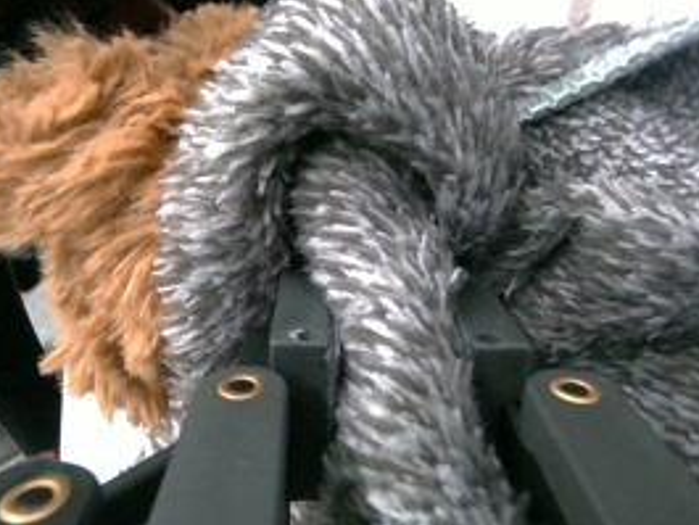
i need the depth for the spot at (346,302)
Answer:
8.2 centimeters
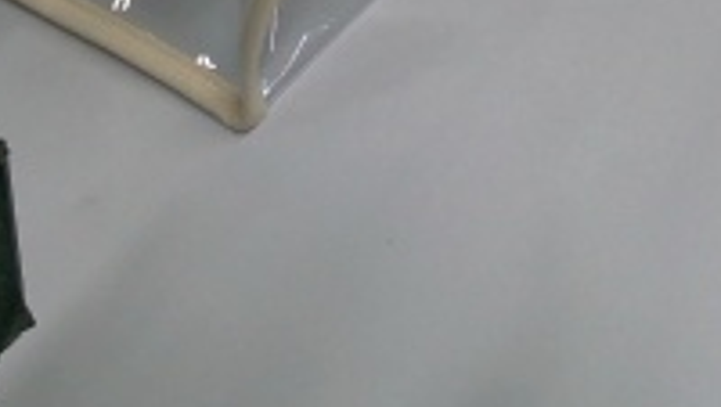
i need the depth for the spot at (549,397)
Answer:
19.1 centimeters
